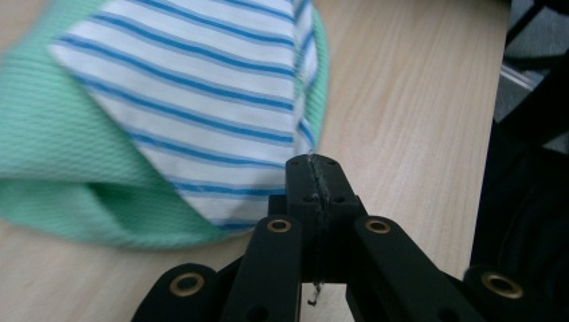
Operator: Please tell me the depth of the surface at (470, 157) as seen from the camera.
Robot: Roughly 0.167 m
Operator: Okay, the surface at (156, 220) versus the surface at (490, 44): which one's closer to the camera?
Robot: The surface at (156, 220)
Operator: How far back from the lens is the cloth at pixel (188, 121)?
Robot: Roughly 0.132 m
Operator: what depth is the surface at (340, 128) at
Robot: Roughly 0.157 m
Operator: the camera and the surface at (499, 12) more than 0.4 m apart? (Y/N)
Robot: N
Operator: Report the depth value at the surface at (522, 82).
Robot: Roughly 1.196 m
Operator: How far is the surface at (549, 24) from me, looking through this camera?
Robot: Roughly 1.324 m
Operator: What is the true 3D distance from the surface at (156, 220) to the cloth at pixel (188, 121)?
Robot: Roughly 0.045 m
